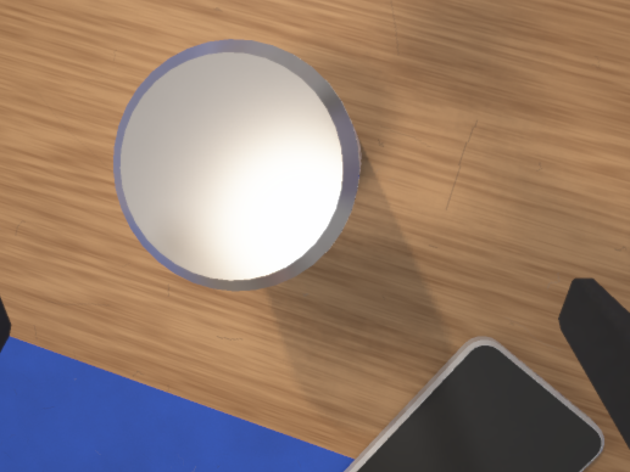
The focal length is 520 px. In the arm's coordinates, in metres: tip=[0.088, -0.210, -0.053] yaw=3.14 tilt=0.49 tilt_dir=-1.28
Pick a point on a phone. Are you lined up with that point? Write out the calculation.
Phone: pixel (462, 455)
Going straight down, the gripper lands at: (306, 263)
Gap right in the image ≈ 0.061 m
Gap up in the image ≈ -0.115 m
Image right, in the arm's axes = (cos(yaw), sin(yaw)) = (cos(3.14), sin(3.14)) = (-1.000, 0.002)
Image up, in the arm's axes = (-sin(yaw), cos(yaw)) = (-0.002, -1.000)
Move = gap right · image right + gap up · image up = 0.061 · (-1.000, 0.002) + (-0.115) · (-0.002, -1.000) = (-0.061, 0.115) m
Goal = tip + move = (0.088, -0.210) + (-0.061, 0.115) = (0.027, -0.095) m
Length of the move = √((-0.061)² + 0.115²) = 0.130 m
Lined up (within 0.02 m)? 0.130 ≥ 0.02, so no
